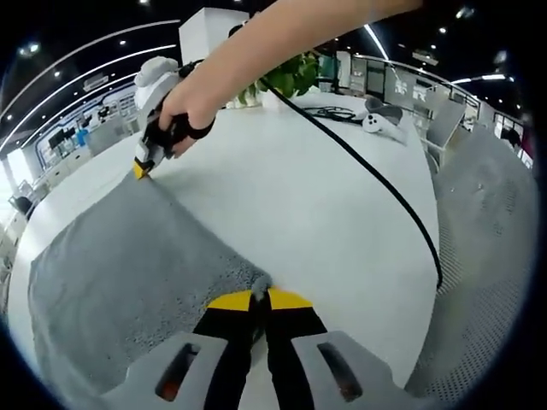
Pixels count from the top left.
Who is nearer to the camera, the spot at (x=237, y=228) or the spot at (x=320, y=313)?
The spot at (x=320, y=313).
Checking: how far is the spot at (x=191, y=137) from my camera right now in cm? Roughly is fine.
Approximately 21 centimetres.
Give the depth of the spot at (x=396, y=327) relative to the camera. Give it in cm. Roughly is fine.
Approximately 9 centimetres.
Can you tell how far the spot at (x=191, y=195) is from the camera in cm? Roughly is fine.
Approximately 22 centimetres.
